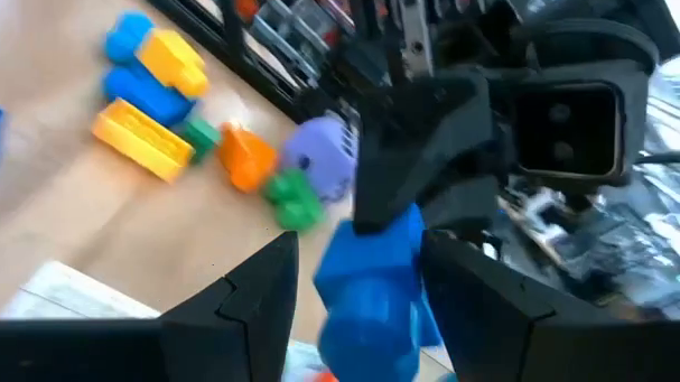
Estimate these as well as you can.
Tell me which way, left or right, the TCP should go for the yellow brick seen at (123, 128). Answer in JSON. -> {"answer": "left"}
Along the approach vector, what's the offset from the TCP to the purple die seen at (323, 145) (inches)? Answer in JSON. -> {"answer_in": 11}
